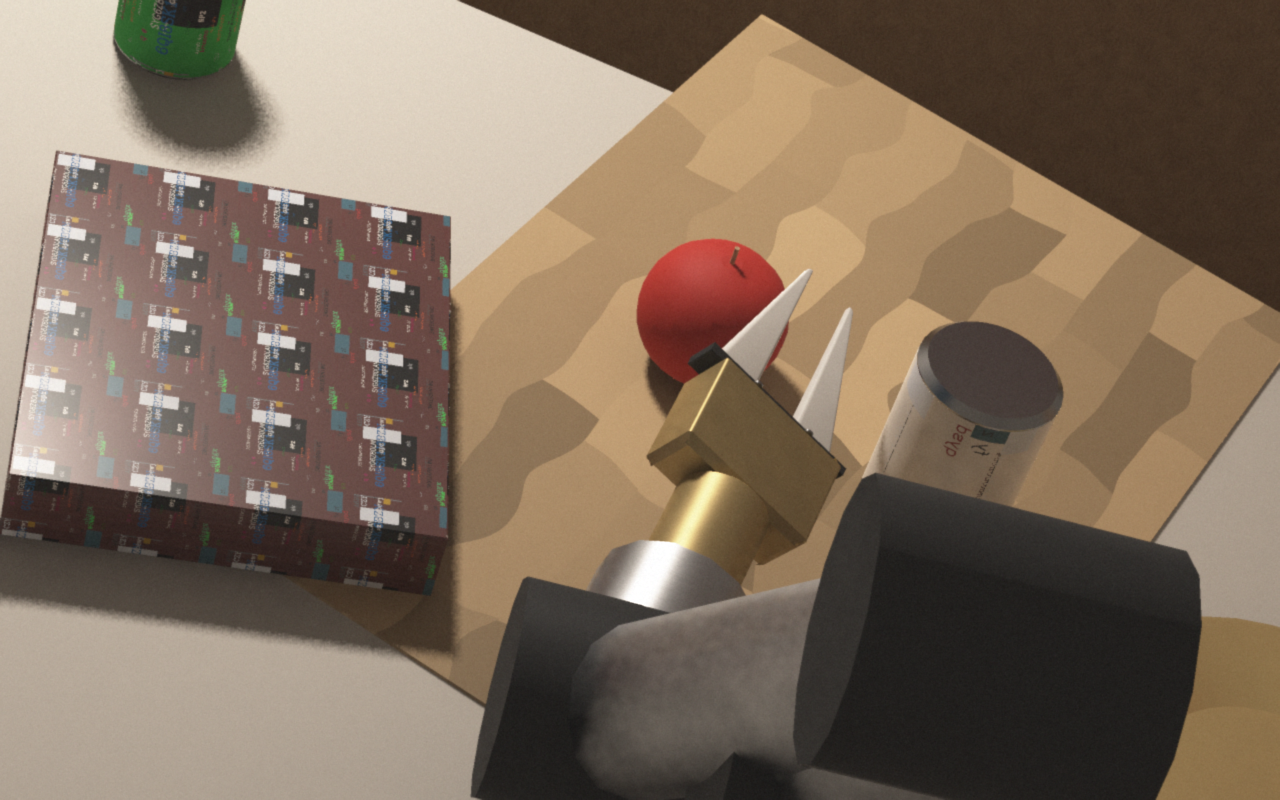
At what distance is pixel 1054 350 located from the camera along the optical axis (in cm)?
172.1

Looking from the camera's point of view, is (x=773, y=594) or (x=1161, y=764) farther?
(x=773, y=594)

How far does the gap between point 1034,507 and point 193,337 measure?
0.441m

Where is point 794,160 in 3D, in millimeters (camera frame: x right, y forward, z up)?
(87, 1782, 135)

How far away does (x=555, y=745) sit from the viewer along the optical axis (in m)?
1.300

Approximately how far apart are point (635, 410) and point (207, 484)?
25.8 cm

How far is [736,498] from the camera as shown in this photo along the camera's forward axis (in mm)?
1414

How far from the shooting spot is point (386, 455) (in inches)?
58.25

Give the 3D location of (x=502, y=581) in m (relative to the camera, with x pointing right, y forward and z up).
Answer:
(-0.065, 1.497, -0.086)

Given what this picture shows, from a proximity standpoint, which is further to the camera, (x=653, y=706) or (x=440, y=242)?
(x=440, y=242)

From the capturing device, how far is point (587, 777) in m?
1.307

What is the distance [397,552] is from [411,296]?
16.0 cm

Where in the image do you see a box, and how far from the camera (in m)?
(236, 377), 1.491 m

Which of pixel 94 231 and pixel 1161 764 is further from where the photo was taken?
pixel 94 231

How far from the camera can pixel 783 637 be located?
1.096m

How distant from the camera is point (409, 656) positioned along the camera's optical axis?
1.451 metres

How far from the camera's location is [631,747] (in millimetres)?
1240

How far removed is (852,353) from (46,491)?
462 mm
